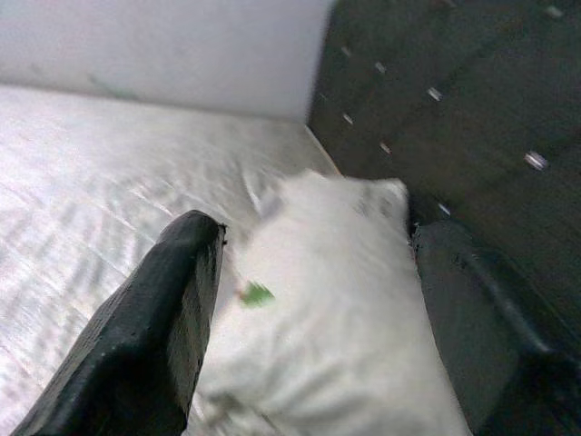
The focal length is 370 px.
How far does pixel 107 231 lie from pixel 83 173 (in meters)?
0.250

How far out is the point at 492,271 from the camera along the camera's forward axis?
0.235 ft

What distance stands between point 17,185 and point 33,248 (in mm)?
243

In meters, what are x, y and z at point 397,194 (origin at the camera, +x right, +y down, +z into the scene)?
(0.224, -0.045, 0.781)

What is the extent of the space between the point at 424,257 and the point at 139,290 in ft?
0.238

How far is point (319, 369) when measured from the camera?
424mm

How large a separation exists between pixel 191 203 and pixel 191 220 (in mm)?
819

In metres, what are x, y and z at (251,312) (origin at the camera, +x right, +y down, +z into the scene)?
(-0.053, 0.126, 0.478)

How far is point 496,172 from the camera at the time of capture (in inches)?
23.85

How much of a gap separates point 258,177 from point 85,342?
1.000 meters

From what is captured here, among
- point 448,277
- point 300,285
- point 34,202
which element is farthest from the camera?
point 34,202

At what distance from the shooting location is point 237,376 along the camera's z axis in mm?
443

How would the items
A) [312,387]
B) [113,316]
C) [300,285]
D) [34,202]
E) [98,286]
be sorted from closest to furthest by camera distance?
[113,316] → [312,387] → [300,285] → [98,286] → [34,202]

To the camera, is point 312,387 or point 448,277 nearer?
point 448,277

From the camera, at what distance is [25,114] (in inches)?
43.90

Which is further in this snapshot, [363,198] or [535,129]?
[363,198]

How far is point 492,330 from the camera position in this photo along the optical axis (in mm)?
67

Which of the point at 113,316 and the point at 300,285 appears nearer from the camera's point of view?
the point at 113,316

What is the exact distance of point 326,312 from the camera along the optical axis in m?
0.463

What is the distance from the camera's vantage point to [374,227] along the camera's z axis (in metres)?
0.620

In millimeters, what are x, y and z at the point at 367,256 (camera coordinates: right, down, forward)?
(113, 61, 552)

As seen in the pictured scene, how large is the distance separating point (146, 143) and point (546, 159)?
0.995 metres

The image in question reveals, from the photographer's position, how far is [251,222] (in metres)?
0.864
